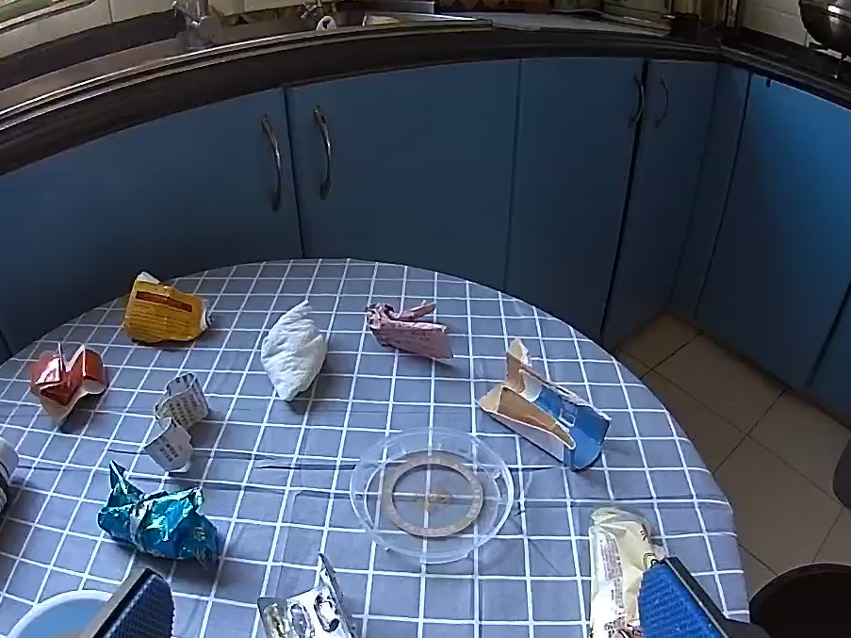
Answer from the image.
Distance of the teal foil wrapper @ (x=161, y=519) relative to the white wad @ (x=292, y=348) in inches? Roughly is fine. -> 6 inches
Judging by the image, how wide do you think the white wad @ (x=292, y=348) is in inches? Roughly is fine. -> 2 inches
Checking: how far is the cream wrapper @ (x=620, y=583) from the yellow packet @ (x=164, y=310) in inches? Roughly is fine. -> 15 inches
What's the straight distance from the torn blue carton @ (x=546, y=408) over to the red wrapper @ (x=67, y=374) in inches? Roughly is fine. -> 14 inches
